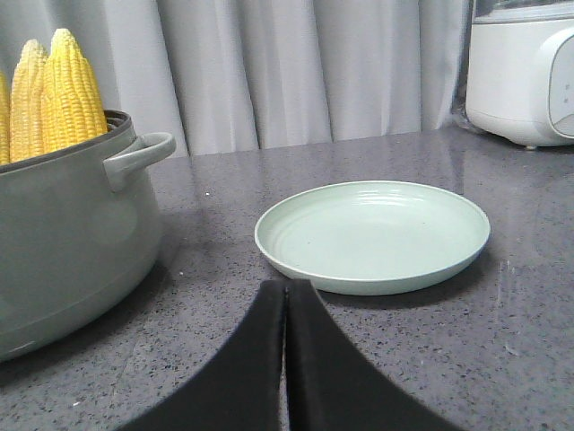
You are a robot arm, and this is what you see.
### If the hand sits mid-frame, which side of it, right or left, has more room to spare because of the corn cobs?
right

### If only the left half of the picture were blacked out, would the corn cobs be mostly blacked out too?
yes

